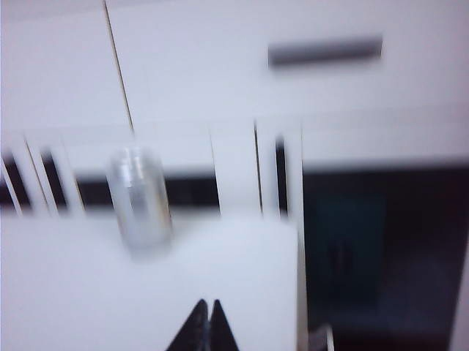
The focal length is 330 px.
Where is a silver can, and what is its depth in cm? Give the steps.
Position in the image: (140, 201)
Opposite edges: (113, 204), (166, 194)
Size in pixels = √((166 - 113)² + (204 - 194)²) = 54 px
Physical size ≈ 6.4 cm
Distance from the camera = focal length × physical size / size in pixels = 330 × 6.4 / 54 = 39.1 cm
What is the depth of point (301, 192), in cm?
54.5
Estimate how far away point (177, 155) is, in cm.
55.1
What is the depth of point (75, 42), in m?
0.500
